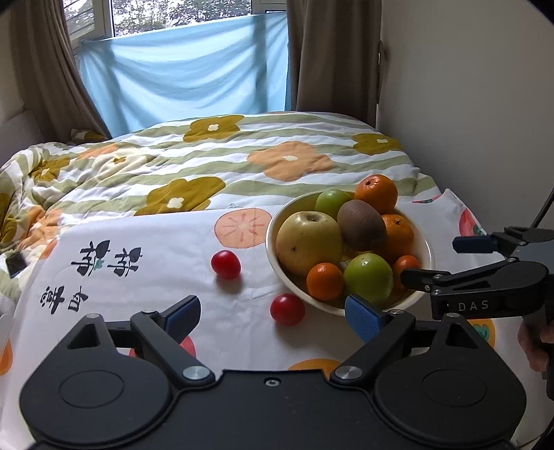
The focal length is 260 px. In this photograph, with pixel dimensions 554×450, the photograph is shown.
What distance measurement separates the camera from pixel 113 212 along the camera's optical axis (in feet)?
2.373

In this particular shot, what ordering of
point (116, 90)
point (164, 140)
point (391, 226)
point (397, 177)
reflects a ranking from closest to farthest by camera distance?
point (391, 226), point (397, 177), point (164, 140), point (116, 90)

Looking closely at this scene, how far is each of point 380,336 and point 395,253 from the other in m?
0.212

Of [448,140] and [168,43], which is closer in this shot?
[448,140]

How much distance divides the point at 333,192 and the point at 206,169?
603 millimetres

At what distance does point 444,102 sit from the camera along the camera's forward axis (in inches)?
29.43

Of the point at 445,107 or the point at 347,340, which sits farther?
the point at 445,107

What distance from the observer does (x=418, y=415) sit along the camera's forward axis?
0.041 meters

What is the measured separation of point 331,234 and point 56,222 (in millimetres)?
957

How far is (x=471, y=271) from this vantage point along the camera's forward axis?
140 millimetres

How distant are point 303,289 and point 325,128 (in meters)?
0.996

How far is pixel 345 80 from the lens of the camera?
4.018 ft

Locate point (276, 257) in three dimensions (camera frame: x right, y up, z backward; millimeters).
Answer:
(4, -17, -270)

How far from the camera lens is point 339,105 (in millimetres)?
1331

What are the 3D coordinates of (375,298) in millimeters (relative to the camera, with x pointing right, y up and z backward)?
(96, -54, -224)

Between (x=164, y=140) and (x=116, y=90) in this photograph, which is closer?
(x=164, y=140)

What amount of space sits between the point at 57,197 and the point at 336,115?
141.4 cm

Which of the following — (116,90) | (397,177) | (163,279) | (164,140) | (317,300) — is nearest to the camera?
(317,300)

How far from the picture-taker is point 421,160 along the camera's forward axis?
1.004 m

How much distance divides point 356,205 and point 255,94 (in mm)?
1425

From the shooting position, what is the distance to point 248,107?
144.7cm

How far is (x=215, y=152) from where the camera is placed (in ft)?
3.032

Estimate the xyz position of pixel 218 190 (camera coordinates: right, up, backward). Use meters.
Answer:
(-0.160, 0.146, -0.740)
